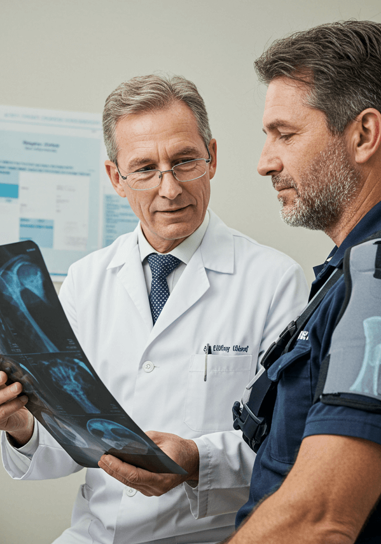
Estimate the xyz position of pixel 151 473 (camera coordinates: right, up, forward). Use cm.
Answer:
(-7, -35, 118)

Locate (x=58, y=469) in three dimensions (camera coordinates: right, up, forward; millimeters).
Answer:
(-303, -456, 1569)

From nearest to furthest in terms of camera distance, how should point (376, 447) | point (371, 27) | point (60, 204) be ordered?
point (376, 447), point (371, 27), point (60, 204)

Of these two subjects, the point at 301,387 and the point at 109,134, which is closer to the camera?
the point at 301,387

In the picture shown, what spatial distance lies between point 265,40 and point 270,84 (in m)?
1.39

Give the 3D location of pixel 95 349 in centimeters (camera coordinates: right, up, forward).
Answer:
(-23, -19, 166)

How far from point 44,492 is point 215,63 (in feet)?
5.18

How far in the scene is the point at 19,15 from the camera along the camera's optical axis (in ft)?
7.51

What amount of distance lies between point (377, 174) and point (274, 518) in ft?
1.91

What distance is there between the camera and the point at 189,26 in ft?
7.98

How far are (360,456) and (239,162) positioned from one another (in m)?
1.79

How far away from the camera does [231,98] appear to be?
2.46m

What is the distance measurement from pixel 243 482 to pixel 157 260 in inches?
22.9

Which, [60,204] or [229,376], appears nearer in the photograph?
[229,376]

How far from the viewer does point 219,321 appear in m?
1.60

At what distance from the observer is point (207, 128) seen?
1728 mm

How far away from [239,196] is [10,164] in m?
0.78

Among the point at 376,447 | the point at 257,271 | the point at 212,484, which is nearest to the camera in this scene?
the point at 376,447

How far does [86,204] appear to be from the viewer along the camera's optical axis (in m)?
2.29

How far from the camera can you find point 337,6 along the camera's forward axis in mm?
2568

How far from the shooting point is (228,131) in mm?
2443

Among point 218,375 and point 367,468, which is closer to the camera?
point 367,468

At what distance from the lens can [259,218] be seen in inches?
96.6
